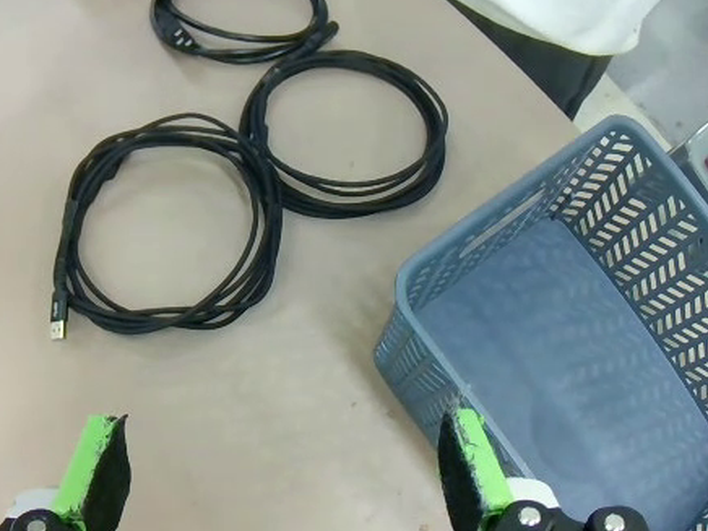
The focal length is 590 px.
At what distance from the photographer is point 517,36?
565 mm

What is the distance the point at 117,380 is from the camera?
0.370m

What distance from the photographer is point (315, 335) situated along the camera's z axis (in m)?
0.404

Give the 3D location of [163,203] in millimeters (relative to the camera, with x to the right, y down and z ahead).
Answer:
(-143, -47, 423)

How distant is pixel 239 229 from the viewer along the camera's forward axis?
1.395 feet

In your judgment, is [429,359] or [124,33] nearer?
[429,359]

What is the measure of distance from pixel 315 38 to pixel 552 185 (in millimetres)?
245

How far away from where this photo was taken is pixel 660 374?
16.94 inches

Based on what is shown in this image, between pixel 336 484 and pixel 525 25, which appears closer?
pixel 336 484

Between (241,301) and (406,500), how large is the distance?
0.581 ft

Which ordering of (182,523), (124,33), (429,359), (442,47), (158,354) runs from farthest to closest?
1. (442,47)
2. (124,33)
3. (158,354)
4. (182,523)
5. (429,359)

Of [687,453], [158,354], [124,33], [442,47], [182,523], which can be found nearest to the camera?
[182,523]

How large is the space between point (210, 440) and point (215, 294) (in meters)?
0.098

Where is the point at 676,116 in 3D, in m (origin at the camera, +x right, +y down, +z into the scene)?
(1.095, -0.492, 1.730)

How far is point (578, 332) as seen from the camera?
0.433 metres

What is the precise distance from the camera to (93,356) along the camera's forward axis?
1.223ft

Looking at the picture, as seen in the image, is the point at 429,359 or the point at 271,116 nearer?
the point at 429,359

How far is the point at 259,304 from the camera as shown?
1.332 ft

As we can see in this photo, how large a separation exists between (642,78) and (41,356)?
6.044 ft

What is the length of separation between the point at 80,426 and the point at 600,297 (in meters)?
0.401

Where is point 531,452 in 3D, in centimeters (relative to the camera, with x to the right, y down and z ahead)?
(12.9, 13.2, 39.4)

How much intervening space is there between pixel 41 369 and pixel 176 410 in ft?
0.333

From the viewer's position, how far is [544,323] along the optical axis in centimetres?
43.2
